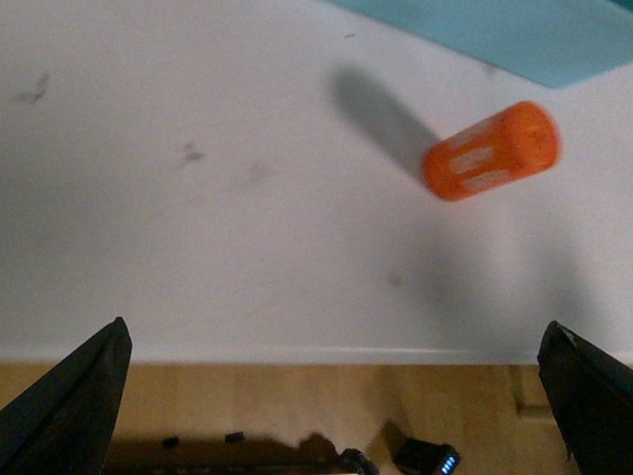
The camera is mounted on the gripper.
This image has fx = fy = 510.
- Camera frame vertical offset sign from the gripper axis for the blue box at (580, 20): up
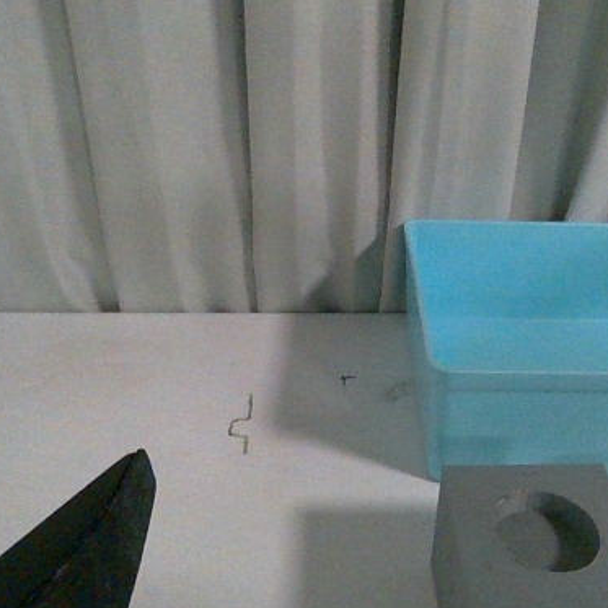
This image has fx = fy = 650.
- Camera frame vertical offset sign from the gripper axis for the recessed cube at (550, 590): down
